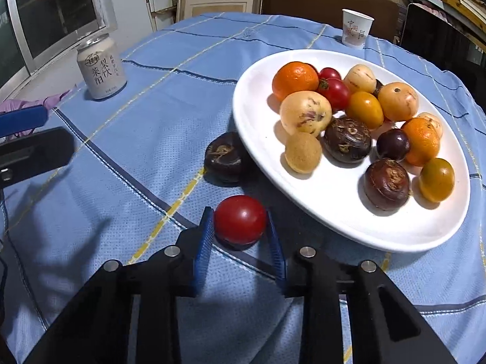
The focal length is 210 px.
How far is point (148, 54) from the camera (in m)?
0.333
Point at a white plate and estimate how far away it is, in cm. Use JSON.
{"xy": [331, 194], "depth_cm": 13.6}
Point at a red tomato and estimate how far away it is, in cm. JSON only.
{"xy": [240, 216], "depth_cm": 11.0}
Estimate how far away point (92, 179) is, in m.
0.161
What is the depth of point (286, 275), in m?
0.066
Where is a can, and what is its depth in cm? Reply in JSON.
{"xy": [98, 60], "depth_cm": 20.4}
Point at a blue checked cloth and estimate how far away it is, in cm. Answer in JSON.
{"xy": [134, 185], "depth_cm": 15.6}
